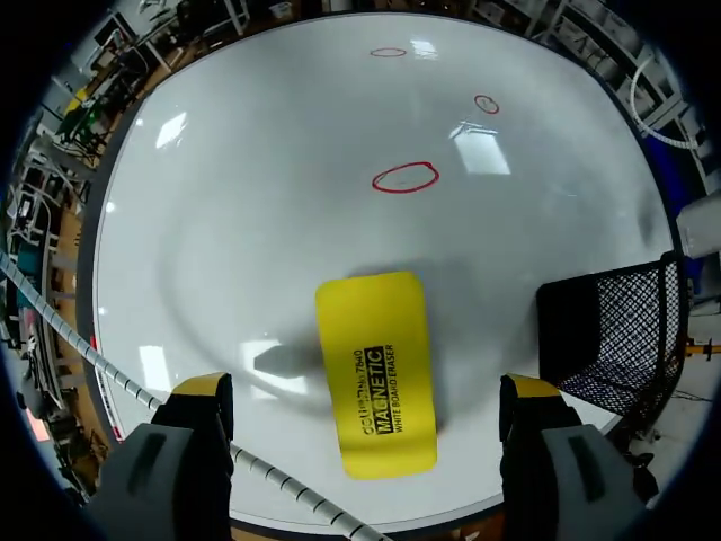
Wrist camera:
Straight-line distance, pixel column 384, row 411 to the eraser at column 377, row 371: 0.021 meters.
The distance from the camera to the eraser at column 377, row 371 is 0.101 meters.
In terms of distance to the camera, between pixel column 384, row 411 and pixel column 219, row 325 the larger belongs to pixel column 219, row 325.
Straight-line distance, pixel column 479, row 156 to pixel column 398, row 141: 0.060 meters.
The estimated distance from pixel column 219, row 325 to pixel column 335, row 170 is 0.126 meters.
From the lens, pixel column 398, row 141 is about 0.144 meters away.
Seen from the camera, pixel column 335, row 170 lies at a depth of 0.142 meters.
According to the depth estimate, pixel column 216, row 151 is 0.148 meters from the camera.
